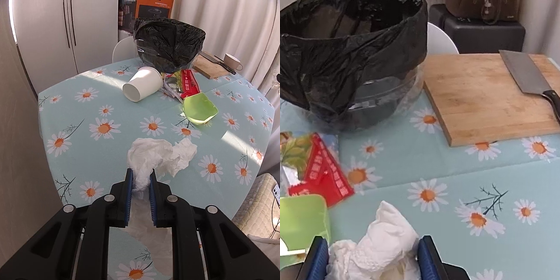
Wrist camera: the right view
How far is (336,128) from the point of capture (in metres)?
0.392

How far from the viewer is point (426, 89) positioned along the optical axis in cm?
51.2

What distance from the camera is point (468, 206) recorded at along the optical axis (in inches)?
14.20

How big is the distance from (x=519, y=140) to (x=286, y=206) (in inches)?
14.87

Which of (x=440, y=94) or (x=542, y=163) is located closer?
(x=542, y=163)

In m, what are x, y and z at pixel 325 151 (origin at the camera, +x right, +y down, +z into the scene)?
(-0.124, 0.014, 0.347)

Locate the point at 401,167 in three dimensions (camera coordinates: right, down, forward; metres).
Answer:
(-0.028, 0.040, 0.399)

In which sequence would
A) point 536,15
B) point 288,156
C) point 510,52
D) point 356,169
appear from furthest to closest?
point 536,15, point 510,52, point 356,169, point 288,156

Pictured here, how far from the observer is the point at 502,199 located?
37.1 cm

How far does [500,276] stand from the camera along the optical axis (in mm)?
296

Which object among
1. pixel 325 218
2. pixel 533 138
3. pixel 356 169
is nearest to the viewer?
pixel 325 218

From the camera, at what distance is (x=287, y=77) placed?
334 mm

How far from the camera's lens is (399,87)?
1.255 feet

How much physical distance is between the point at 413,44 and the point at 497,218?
253 mm

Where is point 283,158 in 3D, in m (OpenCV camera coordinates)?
(-0.181, 0.022, 0.334)

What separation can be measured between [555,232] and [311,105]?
38.5 centimetres

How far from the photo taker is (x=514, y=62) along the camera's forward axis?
0.594 metres

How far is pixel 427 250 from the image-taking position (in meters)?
0.101

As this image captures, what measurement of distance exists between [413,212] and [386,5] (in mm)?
355

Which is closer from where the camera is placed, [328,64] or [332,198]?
[328,64]

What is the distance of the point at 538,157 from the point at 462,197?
0.531 feet

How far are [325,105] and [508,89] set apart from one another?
354mm

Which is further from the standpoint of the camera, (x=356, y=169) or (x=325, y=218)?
(x=356, y=169)
